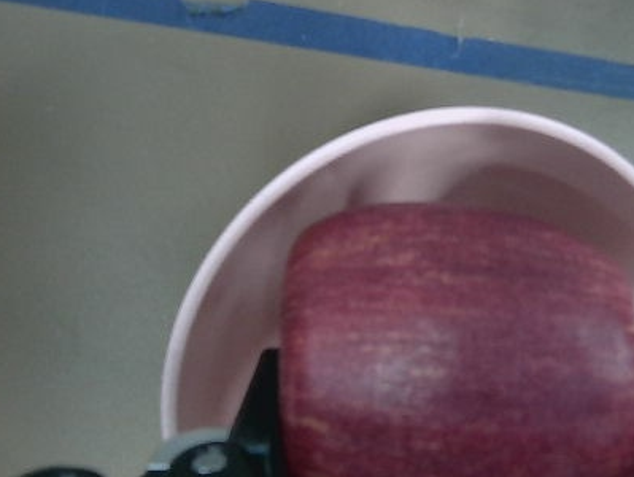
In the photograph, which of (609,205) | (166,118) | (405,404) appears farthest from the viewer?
(166,118)

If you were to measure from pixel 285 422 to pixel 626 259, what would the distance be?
9.7cm

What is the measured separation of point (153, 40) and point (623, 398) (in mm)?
134

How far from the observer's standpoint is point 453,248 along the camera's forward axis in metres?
0.138

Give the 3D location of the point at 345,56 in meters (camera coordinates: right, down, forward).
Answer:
(0.007, -0.047, 0.192)

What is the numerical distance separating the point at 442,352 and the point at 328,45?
0.098 metres

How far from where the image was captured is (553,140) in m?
0.160

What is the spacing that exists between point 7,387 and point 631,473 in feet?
0.513

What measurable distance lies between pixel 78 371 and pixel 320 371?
10.3cm

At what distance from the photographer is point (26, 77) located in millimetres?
184

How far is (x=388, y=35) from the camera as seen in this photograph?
0.192m

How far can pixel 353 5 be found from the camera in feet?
0.620

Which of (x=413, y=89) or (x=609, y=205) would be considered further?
(x=413, y=89)

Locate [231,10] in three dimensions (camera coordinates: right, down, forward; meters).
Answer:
(-0.021, -0.056, 0.185)

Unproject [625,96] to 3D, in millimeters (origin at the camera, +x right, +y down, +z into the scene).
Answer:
(89, -41, 205)

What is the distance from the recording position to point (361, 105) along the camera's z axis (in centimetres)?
19.6

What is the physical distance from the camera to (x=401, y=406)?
0.121 meters

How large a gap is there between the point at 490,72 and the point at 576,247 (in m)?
0.074

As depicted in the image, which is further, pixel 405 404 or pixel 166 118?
pixel 166 118

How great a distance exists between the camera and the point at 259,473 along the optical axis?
0.116 metres

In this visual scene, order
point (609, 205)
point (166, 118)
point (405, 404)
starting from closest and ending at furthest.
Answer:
point (405, 404) → point (609, 205) → point (166, 118)

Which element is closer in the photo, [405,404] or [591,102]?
[405,404]

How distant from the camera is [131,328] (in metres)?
0.205
